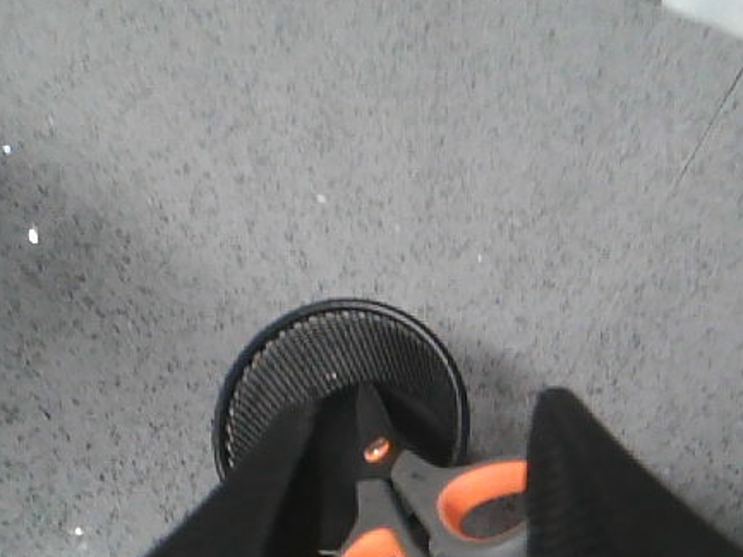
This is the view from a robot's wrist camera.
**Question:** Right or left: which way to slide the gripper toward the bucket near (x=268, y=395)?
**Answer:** left

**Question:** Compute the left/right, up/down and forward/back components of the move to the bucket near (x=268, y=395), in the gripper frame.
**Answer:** left 5.7 centimetres, down 9.7 centimetres, forward 17.6 centimetres

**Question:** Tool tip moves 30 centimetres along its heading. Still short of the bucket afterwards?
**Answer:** no

